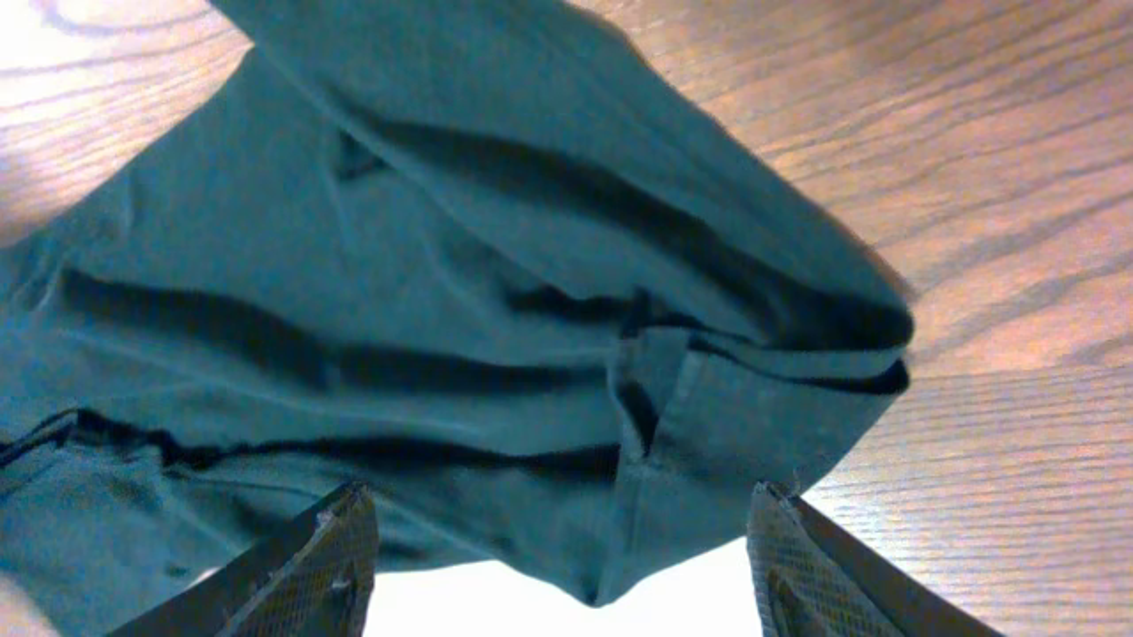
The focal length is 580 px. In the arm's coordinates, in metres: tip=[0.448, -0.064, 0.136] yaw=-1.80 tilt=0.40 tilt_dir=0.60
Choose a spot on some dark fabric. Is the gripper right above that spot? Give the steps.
Dark fabric: at (447, 282)
Going straight down, the gripper lands at: (669, 351)
Error right in the picture ~ -0.101 m
Error up in the picture ~ 0.023 m
Picture right, in the arm's axes = (cos(yaw), sin(yaw)) = (cos(-1.80), sin(-1.80)) = (-0.227, -0.974)
Picture up, in the arm's axes = (-sin(yaw), cos(yaw)) = (0.974, -0.227)
Move = error right * picture right + error up * picture up = -0.101 * (-0.227, -0.974) + 0.023 * (0.974, -0.227) = (0.045, 0.093) m
New position = tip + move = (0.448, -0.064) + (0.045, 0.093) = (0.493, 0.029) m
Distance to move = sqrt(0.045**2 + 0.093**2) = 0.103 m
Lined up (within 0.02 m)? 0.103 >= 0.02, so no
